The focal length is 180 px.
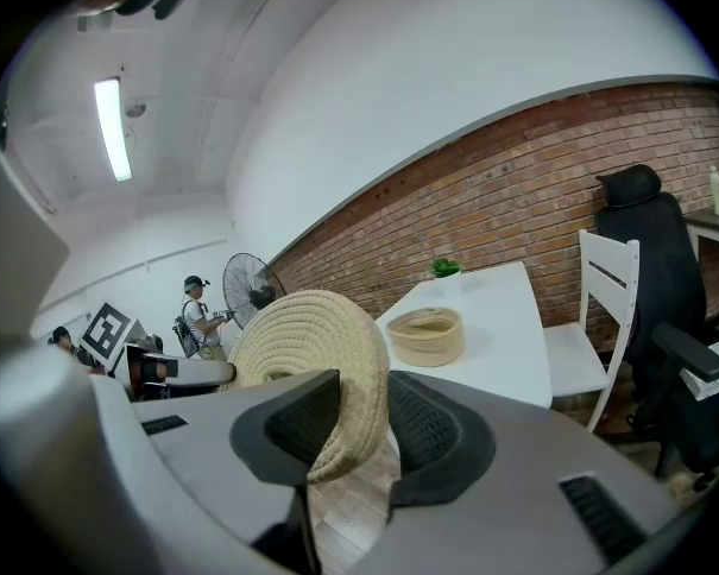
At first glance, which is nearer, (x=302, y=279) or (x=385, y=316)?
(x=385, y=316)

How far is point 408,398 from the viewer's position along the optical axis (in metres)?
0.085

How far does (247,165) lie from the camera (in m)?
1.819

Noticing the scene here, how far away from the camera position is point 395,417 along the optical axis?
0.312ft

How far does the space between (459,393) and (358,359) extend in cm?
6.2

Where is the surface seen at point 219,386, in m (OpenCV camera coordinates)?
(-0.173, 0.122, 0.173)

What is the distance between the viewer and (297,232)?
62.17 inches

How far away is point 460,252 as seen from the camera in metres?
0.910

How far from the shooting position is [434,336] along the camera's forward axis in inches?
13.53

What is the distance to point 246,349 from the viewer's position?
165 millimetres

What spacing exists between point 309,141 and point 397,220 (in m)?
0.928

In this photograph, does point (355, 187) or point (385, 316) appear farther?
point (355, 187)

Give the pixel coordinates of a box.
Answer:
[424,334]

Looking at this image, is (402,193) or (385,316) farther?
(402,193)

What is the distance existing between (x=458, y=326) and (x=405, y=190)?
920mm

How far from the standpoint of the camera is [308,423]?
0.078 metres

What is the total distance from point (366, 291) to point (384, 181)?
829mm

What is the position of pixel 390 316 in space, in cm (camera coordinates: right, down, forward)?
(13.6, 12.9, 78.2)
